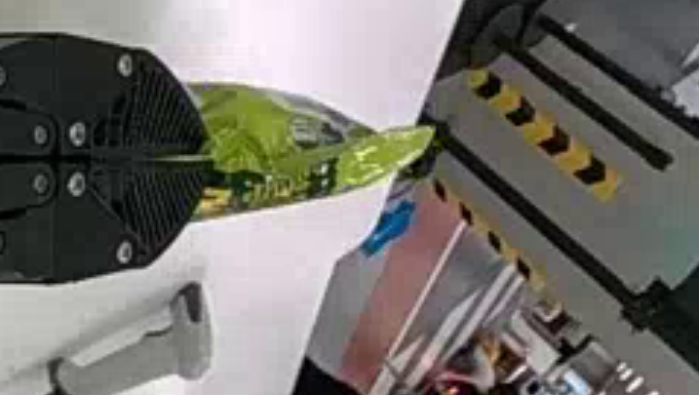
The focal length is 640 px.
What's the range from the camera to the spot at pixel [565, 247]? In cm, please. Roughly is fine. Approx. 174 cm.
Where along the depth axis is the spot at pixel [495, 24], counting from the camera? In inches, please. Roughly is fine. Approx. 99 in.
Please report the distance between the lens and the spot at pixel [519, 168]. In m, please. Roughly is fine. Approx. 2.72 m.
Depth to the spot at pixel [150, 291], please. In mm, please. Approx. 672 mm.
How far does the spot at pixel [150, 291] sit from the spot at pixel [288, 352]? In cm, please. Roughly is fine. Approx. 61 cm.
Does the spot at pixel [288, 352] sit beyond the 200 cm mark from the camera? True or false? False.
